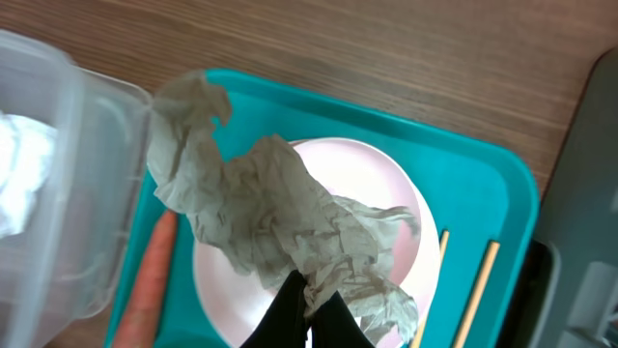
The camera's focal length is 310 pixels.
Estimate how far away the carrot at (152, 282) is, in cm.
22.7
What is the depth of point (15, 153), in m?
0.23
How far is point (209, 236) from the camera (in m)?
0.12
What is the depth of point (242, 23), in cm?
24.4
